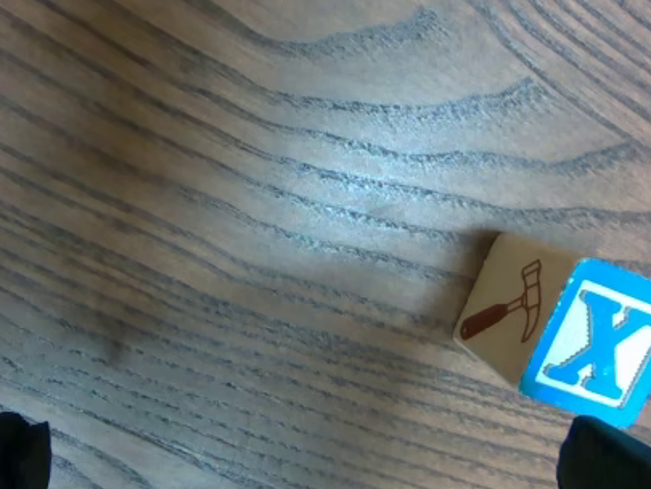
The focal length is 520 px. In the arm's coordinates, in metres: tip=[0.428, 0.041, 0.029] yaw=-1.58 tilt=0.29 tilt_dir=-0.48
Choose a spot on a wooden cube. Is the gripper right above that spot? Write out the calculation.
Wooden cube: at (569, 324)
Where the gripper would land: (261, 366)
Gap right in the image ≈ 0.060 m
Gap up in the image ≈ 0.020 m
Image right, in the arm's axes = (cos(yaw), sin(yaw)) = (cos(-1.58), sin(-1.58)) = (-0.009, -1.000)
Image up, in the arm's axes = (-sin(yaw), cos(yaw)) = (1.000, -0.009)
Move = gap right · image right + gap up · image up = 0.060 · (-0.009, -1.000) + 0.020 · (1.000, -0.009) = (0.019, -0.060) m
Goal = tip + move = (0.428, 0.041) + (0.019, -0.060) = (0.447, -0.019) m
Length of the move = √(0.019² + (-0.060)²) = 0.063 m
Lined up (within 0.02 m)? 0.063 ≥ 0.02, so no
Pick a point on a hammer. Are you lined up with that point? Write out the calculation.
Hammer: at (484, 320)
Where the gripper would land: (261, 366)
Gap right in the image ≈ 0.052 m
Gap up in the image ≈ 0.013 m
Image right, in the arm's axes = (cos(yaw), sin(yaw)) = (cos(-1.58), sin(-1.58)) = (-0.009, -1.000)
Image up, in the arm's axes = (-sin(yaw), cos(yaw)) = (1.000, -0.009)
Move = gap right · image right + gap up · image up = 0.052 · (-0.009, -1.000) + 0.013 · (1.000, -0.009) = (0.013, -0.052) m
Goal = tip + move = (0.428, 0.041) + (0.013, -0.052) = (0.441, -0.011) m
Length of the move = √(0.013² + (-0.052)²) = 0.054 m
Lined up (within 0.02 m)? 0.054 ≥ 0.02, so no
